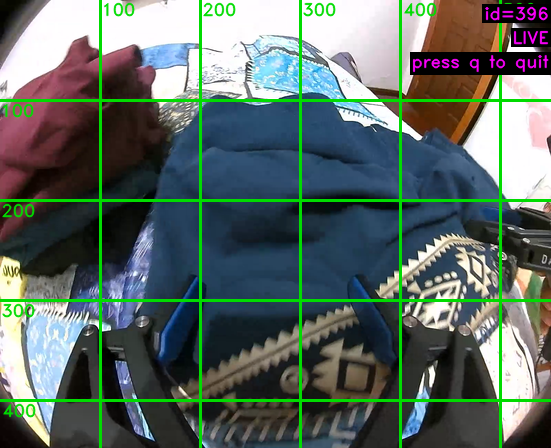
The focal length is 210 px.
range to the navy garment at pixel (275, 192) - 11.0 cm
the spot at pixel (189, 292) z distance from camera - 8.7 cm
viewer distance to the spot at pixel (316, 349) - 8.8 cm
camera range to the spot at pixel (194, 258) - 11.3 cm
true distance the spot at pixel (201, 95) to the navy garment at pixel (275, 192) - 25.8 cm
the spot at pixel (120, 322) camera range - 13.7 cm
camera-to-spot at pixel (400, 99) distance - 160.7 cm
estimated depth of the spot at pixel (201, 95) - 26.3 cm
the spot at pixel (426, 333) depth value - 5.8 cm
